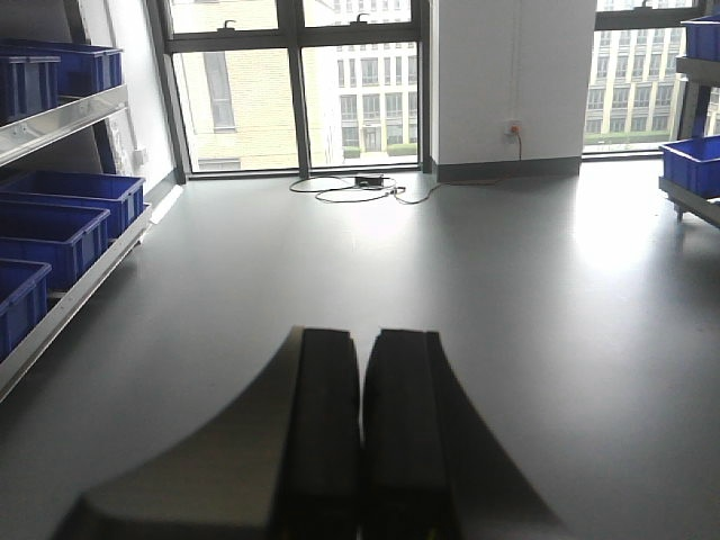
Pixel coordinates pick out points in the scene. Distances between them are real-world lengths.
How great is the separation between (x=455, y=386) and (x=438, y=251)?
2.396 m

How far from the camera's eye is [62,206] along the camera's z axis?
2.065 m

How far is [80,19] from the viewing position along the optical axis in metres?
2.453

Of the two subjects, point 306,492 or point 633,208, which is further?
point 633,208

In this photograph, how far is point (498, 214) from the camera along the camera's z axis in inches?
113.80

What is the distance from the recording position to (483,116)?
336.9 cm

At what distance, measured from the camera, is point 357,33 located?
345.0 centimetres

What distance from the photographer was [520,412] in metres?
1.451

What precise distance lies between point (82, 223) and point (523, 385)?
1.634 metres

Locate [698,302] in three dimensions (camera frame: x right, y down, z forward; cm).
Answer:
(121.9, 19.7, 196.2)

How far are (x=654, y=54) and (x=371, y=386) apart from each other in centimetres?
414.0

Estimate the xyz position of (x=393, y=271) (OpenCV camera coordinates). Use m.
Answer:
(0.186, 0.108, 2.295)

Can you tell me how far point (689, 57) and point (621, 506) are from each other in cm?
201.9

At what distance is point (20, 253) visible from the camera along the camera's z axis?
181.9 centimetres

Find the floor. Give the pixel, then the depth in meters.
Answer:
(506,291), 2.084 meters

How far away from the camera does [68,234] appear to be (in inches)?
82.58

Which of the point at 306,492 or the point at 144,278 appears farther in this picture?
the point at 144,278

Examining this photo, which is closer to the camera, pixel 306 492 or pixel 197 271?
pixel 306 492
